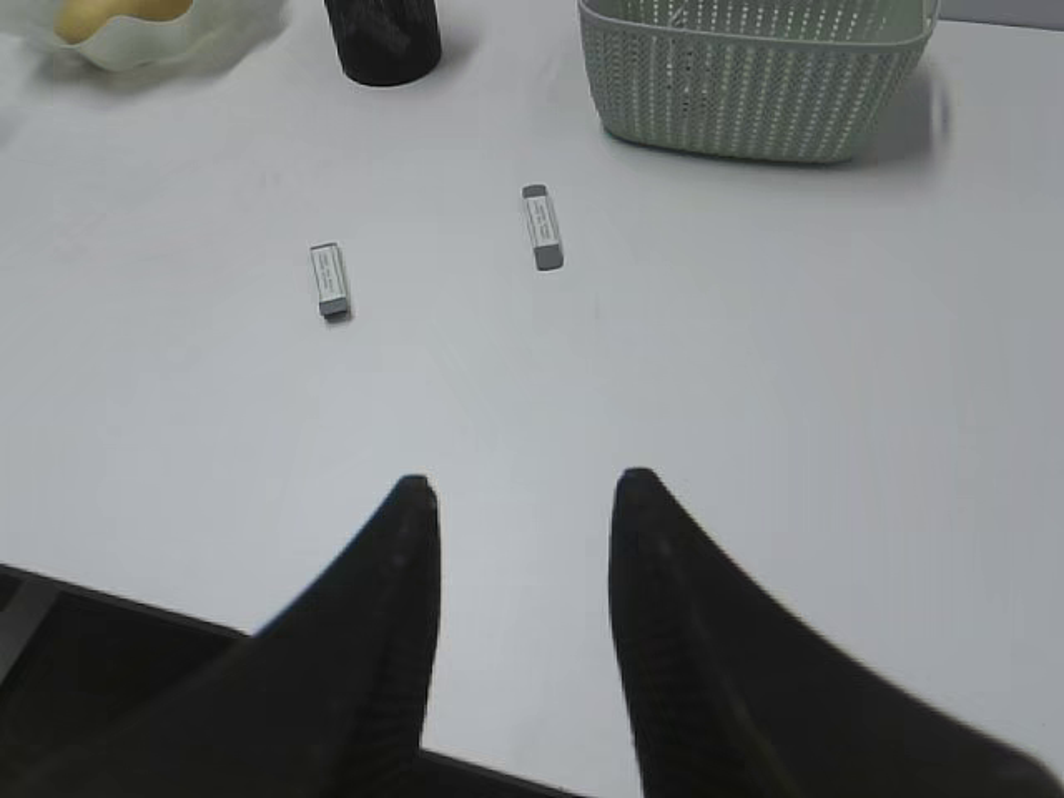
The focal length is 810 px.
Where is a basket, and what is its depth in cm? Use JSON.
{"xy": [740, 78], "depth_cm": 45.1}
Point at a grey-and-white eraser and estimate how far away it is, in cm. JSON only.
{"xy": [326, 258], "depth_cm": 45.2}
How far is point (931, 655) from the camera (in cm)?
31.4
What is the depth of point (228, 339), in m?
0.433
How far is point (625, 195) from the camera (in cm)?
48.7
